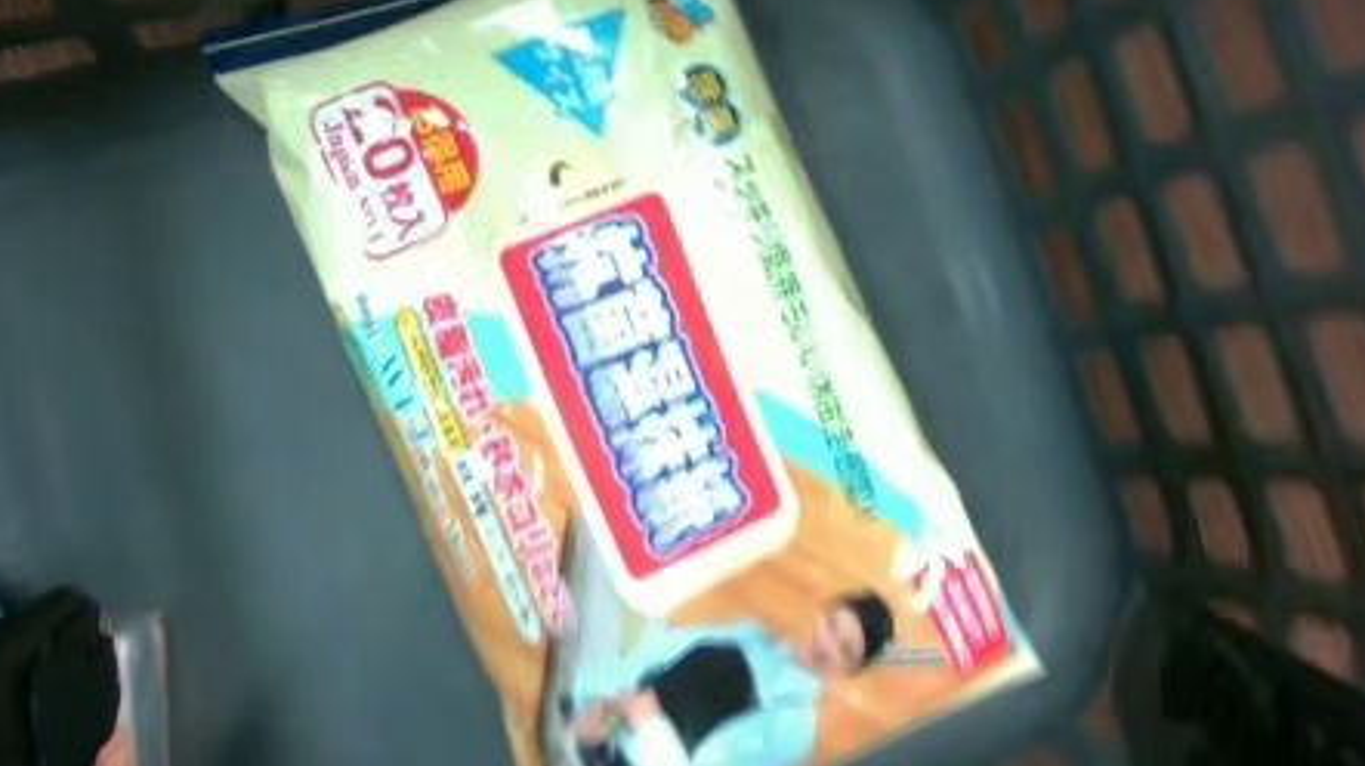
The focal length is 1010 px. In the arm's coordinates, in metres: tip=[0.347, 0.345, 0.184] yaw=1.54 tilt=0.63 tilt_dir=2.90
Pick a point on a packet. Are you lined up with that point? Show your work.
Packet: pixel (714, 563)
Where the gripper would land if lowered vertically: (517, 528)
Gap right in the picture: about 0.046 m
Gap up in the picture: about -0.008 m
Picture right, in the arm's axes = (cos(yaw), sin(yaw)) = (cos(1.54), sin(1.54)) = (0.031, 1.000)
Picture up, in the arm's axes = (-sin(yaw), cos(yaw)) = (-1.000, 0.031)
Move = gap right * picture right + gap up * picture up = 0.046 * (0.031, 1.000) + (-0.008) * (-1.000, 0.031) = (0.009, 0.046) m
Goal = tip + move = (0.347, 0.345) + (0.009, 0.046) = (0.356, 0.391) m
Length of the move = sqrt(0.009^2 + 0.046^2) = 0.047 m
Lined up (within 0.02 m)? 0.047 >= 0.02, so no
